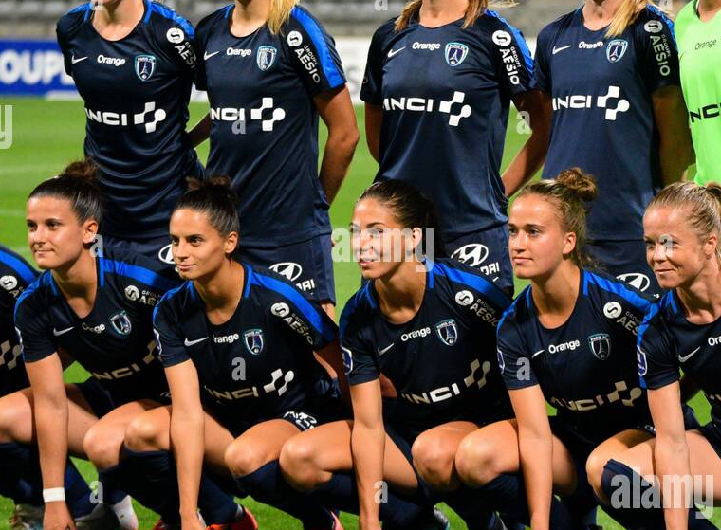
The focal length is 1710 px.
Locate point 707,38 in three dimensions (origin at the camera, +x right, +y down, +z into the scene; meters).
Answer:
(1.05, -0.69, 5.19)

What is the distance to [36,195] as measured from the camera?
551cm

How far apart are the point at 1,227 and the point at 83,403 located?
9.02 m

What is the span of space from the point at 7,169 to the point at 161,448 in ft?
43.0

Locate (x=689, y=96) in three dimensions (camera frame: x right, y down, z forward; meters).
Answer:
(1.01, -0.52, 5.25)

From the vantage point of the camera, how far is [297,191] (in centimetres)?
585

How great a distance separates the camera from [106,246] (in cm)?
595

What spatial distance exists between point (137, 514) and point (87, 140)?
1.41 meters

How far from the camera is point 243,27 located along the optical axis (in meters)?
5.81

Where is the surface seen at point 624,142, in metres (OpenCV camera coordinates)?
(0.83, -0.39, 5.39)

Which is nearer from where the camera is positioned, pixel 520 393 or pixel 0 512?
pixel 520 393

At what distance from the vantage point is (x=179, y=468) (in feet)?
17.6

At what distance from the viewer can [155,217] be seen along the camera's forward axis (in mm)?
5903

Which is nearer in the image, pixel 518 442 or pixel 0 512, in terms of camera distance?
pixel 518 442

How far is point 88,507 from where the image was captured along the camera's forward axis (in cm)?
577

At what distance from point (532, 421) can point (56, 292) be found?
1654mm

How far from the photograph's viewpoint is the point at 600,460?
5046 mm

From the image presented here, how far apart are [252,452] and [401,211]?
3.02 ft

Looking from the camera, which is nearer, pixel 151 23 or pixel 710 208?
pixel 710 208

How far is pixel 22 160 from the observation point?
18755 millimetres

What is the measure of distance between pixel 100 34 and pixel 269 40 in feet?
2.06
